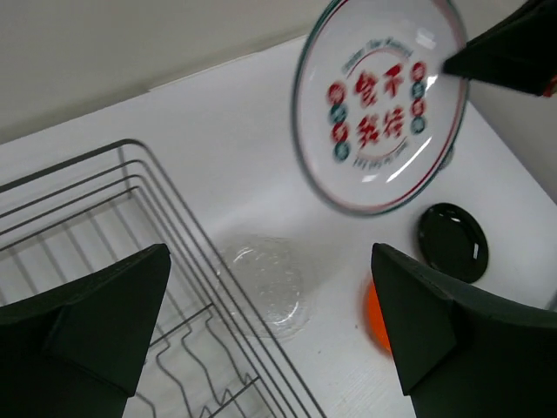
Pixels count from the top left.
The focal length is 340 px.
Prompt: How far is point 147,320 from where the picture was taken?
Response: 13 cm

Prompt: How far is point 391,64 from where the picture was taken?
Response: 29 cm

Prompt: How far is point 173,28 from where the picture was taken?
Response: 47 cm

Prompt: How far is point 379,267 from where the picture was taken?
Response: 14 cm

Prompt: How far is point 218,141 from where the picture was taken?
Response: 55 cm

